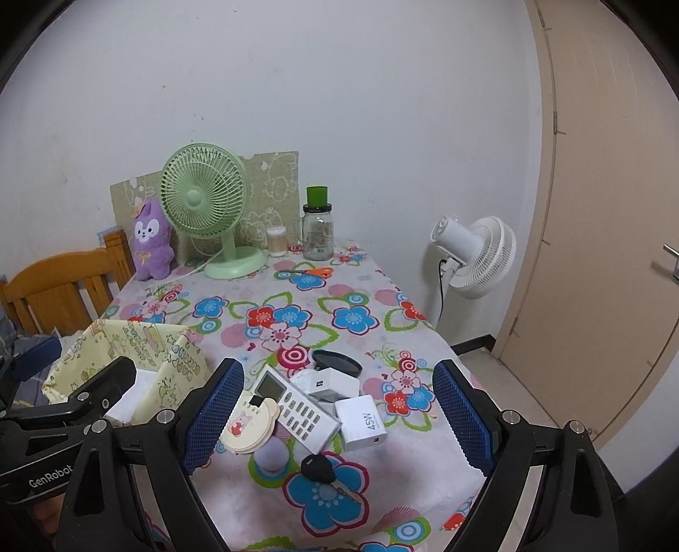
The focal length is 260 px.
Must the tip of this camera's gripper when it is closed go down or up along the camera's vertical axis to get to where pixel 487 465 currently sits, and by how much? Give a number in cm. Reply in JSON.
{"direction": "down", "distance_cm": 1.8}

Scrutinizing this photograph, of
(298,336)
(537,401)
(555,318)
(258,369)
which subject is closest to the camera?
(258,369)

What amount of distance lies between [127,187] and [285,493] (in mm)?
848

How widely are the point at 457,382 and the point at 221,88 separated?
806 mm

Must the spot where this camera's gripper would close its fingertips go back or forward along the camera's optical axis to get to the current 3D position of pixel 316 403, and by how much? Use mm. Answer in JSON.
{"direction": "forward", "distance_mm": 136}

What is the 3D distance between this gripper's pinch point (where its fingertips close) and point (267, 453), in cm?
18.8

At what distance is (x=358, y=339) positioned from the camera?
1.358 ft

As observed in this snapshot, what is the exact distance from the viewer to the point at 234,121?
0.566m

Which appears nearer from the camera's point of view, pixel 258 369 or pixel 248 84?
pixel 258 369

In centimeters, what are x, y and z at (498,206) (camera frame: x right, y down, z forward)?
(67.1, -35.2, 90.3)

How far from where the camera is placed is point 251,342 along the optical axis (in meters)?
0.405

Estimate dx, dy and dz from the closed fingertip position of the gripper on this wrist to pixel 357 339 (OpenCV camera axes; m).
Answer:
(0.032, 0.041, 0.287)

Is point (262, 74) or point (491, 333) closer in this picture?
point (262, 74)

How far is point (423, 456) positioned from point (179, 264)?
2.548ft

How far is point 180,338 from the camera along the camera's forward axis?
0.857 ft

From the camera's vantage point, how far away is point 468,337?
1281mm

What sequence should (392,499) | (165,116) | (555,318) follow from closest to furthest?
(392,499), (165,116), (555,318)

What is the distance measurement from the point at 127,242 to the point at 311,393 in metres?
0.769

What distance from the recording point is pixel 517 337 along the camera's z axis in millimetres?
1147

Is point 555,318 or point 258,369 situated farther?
point 555,318

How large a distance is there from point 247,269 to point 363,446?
504 millimetres

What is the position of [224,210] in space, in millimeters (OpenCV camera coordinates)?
(-235, -166, 490)

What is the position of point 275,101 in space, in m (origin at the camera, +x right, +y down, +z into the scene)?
(-0.170, -0.521, 0.566)

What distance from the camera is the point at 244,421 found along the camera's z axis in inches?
10.14

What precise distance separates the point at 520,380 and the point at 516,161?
3.678 feet

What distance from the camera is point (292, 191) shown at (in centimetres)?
71.5

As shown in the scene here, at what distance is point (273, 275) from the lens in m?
0.615
